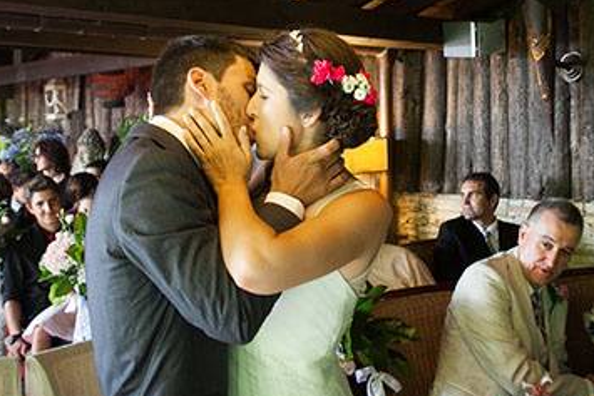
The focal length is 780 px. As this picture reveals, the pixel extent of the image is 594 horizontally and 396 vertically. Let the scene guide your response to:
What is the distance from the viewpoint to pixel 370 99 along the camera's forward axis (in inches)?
73.5

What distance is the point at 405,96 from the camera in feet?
29.3

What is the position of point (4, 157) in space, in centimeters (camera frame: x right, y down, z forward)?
(-452, -65, 1217)

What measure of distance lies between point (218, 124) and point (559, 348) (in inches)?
92.4

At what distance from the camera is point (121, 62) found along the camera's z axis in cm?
1067

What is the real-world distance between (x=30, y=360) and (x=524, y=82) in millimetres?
6410

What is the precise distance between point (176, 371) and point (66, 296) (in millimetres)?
2576

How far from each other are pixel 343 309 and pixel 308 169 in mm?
366

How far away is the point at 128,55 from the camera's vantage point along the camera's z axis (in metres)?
10.3

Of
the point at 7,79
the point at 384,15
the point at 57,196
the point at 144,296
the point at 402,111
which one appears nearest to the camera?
the point at 144,296

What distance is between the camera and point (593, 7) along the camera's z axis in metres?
7.21

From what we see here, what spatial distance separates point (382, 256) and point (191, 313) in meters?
2.72

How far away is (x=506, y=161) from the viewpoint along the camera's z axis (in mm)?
8011

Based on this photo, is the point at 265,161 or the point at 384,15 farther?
the point at 384,15

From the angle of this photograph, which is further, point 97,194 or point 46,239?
point 46,239

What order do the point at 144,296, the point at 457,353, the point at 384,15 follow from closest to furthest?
the point at 144,296 → the point at 457,353 → the point at 384,15

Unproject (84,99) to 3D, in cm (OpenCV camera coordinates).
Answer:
(-367, -172, 1344)

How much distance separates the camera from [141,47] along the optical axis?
9.26m

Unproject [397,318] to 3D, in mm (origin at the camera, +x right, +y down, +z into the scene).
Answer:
(424, 496, 3318)

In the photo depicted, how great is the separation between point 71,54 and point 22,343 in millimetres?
7708

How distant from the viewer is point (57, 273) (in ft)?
12.7

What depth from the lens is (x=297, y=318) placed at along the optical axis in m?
1.90

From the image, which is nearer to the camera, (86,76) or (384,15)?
(384,15)
